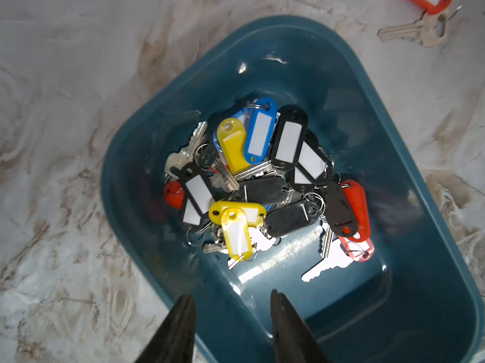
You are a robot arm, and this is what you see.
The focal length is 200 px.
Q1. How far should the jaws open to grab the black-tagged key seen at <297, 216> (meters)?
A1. 0.021

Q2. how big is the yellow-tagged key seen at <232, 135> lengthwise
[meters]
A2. 0.040

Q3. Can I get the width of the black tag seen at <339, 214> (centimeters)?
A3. 2.1

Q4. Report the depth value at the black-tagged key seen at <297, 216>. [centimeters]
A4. 17.8

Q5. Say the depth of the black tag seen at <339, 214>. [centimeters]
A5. 17.2

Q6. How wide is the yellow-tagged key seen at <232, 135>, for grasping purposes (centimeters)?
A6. 2.0

